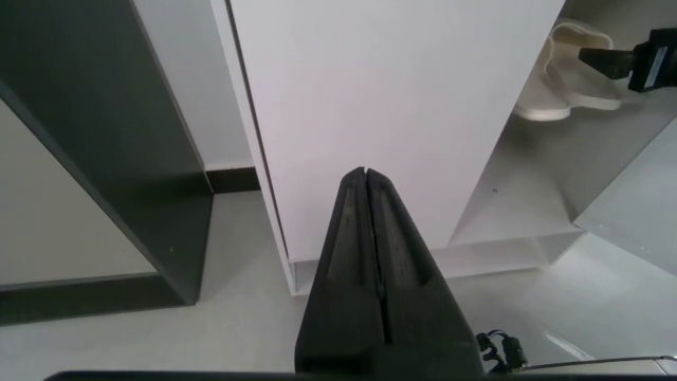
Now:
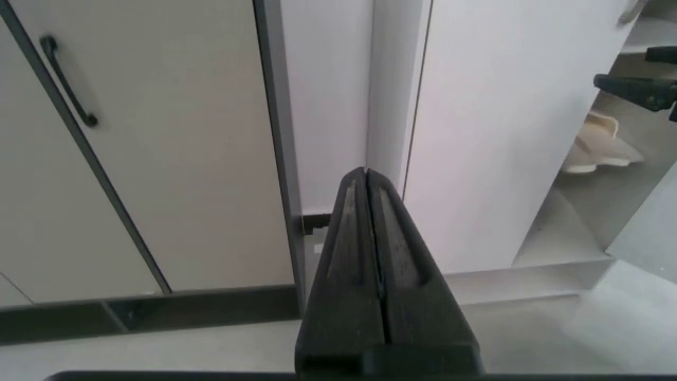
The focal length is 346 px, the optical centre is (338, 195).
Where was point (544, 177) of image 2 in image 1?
[484, 129]
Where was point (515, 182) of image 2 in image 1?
[440, 138]
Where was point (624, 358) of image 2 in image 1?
[580, 347]
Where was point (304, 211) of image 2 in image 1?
[206, 166]
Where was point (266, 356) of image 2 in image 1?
[140, 352]
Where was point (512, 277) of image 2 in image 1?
[458, 249]
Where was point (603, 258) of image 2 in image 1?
[570, 231]
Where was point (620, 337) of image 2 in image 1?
[579, 320]
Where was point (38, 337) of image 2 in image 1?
out of view
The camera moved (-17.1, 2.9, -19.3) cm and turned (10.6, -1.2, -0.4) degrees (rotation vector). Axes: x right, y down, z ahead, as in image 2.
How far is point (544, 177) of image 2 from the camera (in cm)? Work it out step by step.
In image 1: (484, 129)
Lens distortion: small
Without the rotation = (484, 129) rotated by (-10.6, 1.2, 0.4) degrees = (490, 195)
Disparity in x = 490 - 544 = -54 px
Pixels from centre = 490 - 338 = 152 px
Depth = (focal length · move right - pixels from centre · move ahead) / disparity = (346 · (-17.1) - 152 · (-19.3)) / (-54) = (-5916.6 - (-2933.6)) / (-54) = -2983 / (-54) = 55.2 cm
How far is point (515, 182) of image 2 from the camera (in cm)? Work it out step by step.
In image 1: (440, 138)
Lens distortion: small
Without the rotation = (440, 138) rotated by (-10.6, 1.2, 0.4) degrees = (447, 203)
Disparity in x = 447 - 515 = -68 px
Pixels from centre = 447 - 338 = 109 px
Depth = (focal length · move right - pixels from centre · move ahead) / disparity = (346 · (-17.1) - 109 · (-19.3)) / (-68) = (-5916.6 - (-2103.7)) / (-68) = -3812.9 / (-68) = 56.1 cm
